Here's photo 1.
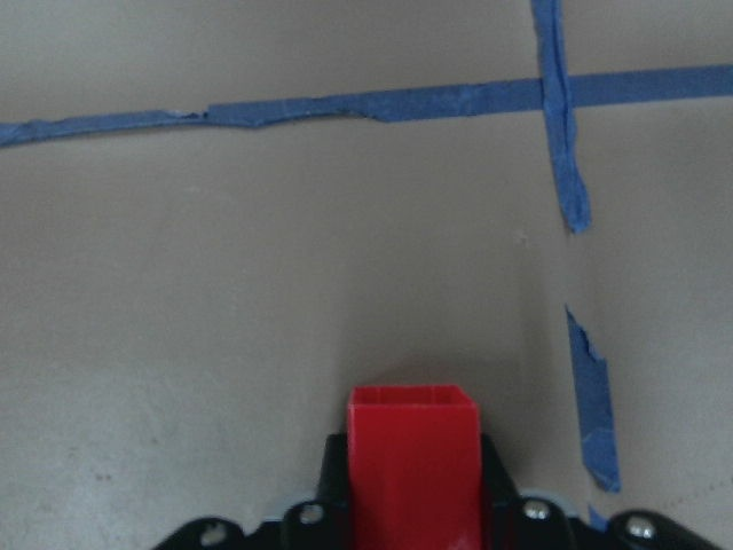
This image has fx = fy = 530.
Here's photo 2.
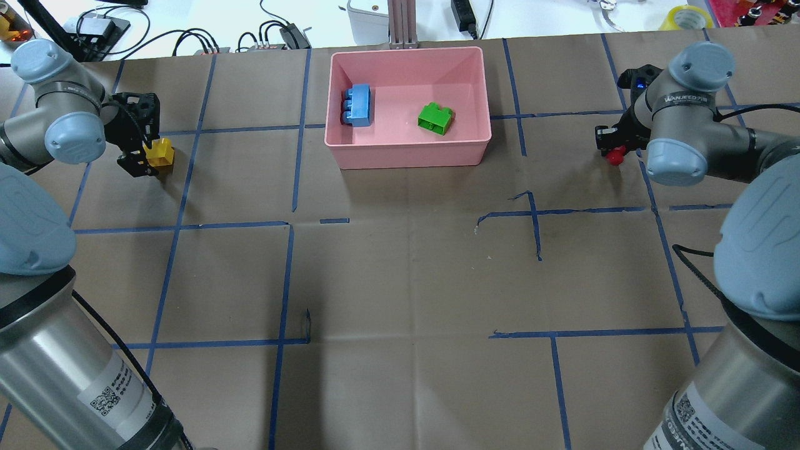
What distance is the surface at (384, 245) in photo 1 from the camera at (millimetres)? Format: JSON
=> {"result_mm": 160}
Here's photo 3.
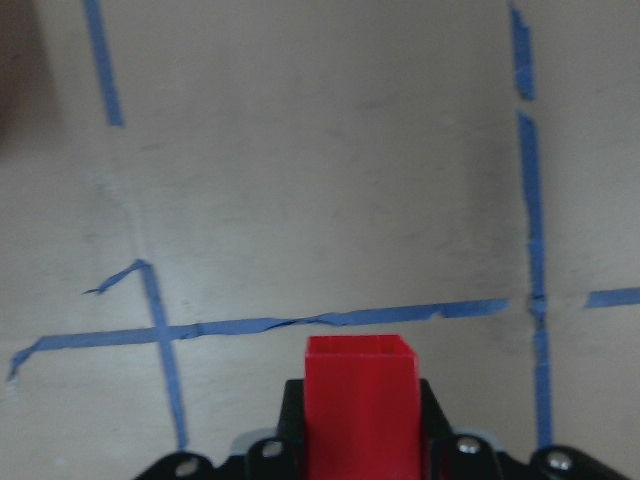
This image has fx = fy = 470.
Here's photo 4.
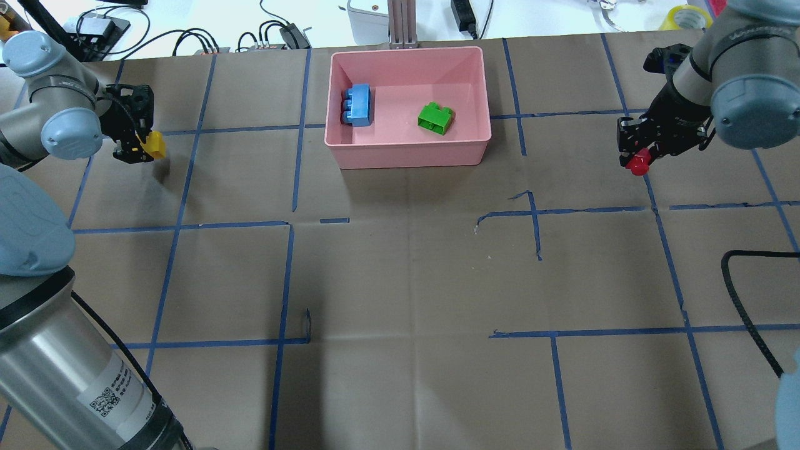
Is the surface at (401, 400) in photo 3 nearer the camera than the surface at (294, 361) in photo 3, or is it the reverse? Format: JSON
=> {"result": "surface at (401, 400) in photo 3"}
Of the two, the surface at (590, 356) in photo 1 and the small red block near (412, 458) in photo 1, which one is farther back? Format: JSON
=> {"result": "surface at (590, 356) in photo 1"}
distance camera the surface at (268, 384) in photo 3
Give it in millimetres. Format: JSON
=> {"result_mm": 307}
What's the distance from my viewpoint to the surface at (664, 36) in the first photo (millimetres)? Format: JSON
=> {"result_mm": 163}
